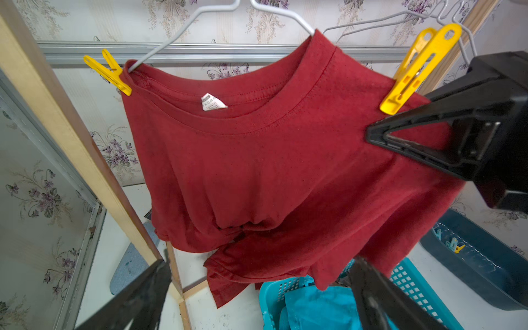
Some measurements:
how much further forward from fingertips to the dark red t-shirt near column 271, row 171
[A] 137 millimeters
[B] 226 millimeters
A
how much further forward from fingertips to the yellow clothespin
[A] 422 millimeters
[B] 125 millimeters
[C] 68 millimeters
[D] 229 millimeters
B
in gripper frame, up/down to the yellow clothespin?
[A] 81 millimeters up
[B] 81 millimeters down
A
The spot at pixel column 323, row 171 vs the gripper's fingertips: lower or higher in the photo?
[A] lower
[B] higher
B
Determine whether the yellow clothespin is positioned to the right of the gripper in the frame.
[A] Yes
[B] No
B
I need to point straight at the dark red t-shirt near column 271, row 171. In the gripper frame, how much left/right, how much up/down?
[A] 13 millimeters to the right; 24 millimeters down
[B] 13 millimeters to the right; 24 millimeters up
A
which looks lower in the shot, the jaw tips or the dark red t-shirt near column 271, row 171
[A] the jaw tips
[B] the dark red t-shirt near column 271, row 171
A
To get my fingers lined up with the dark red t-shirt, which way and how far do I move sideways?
13 millimeters to the right.
